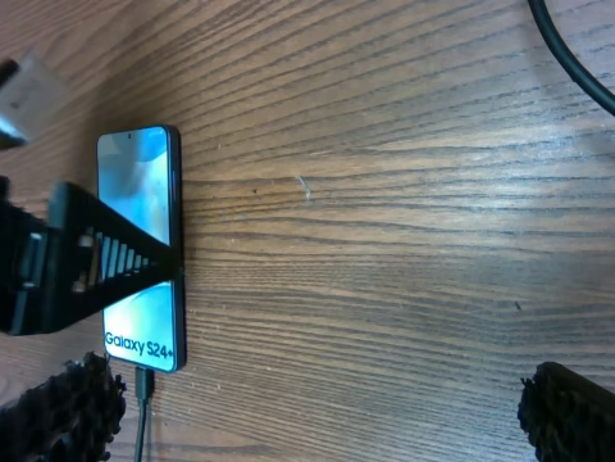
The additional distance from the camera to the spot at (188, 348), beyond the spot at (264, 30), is 0.04 metres.
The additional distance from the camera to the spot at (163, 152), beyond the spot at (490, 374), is 0.08 metres.
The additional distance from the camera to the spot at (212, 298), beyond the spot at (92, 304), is 0.06 metres.
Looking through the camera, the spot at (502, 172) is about 0.17 metres away.
